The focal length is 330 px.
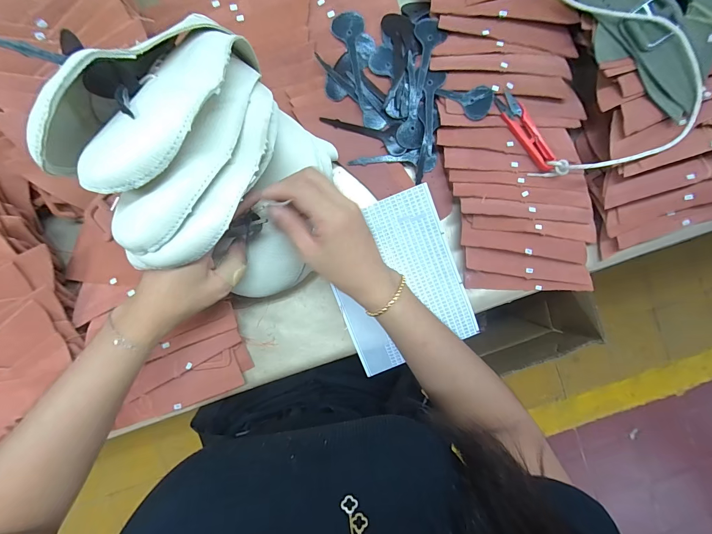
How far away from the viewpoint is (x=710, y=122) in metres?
0.343

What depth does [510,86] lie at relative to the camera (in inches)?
14.74

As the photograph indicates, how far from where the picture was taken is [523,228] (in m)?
0.390

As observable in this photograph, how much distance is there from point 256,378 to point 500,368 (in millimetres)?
622

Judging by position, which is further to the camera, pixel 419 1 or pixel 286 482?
pixel 419 1

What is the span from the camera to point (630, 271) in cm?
114.4

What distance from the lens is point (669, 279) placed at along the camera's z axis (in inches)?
46.11

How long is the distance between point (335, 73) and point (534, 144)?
240mm

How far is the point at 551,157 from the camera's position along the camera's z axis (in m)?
0.373

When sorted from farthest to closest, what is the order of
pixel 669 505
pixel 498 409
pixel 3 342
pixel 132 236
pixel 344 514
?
pixel 669 505
pixel 3 342
pixel 498 409
pixel 132 236
pixel 344 514

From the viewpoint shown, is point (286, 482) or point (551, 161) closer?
point (286, 482)

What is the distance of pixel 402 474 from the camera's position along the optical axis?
0.698 ft

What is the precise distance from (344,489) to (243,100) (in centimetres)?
29.8

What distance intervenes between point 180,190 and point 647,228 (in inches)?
20.09

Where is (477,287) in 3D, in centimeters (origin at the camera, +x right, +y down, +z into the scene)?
(15.3, 2.6, 41.6)

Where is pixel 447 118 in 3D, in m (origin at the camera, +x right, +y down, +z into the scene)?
(0.106, -0.172, 0.381)

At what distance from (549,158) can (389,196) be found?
0.185m

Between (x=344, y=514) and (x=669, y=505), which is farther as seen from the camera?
(x=669, y=505)

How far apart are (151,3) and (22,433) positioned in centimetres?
44.5

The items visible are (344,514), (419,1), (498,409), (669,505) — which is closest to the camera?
(344,514)

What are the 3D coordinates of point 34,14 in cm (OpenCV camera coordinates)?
(-30.6, -24.0, 31.3)

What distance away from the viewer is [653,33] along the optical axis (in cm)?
33.4

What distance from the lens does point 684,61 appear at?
0.334 metres
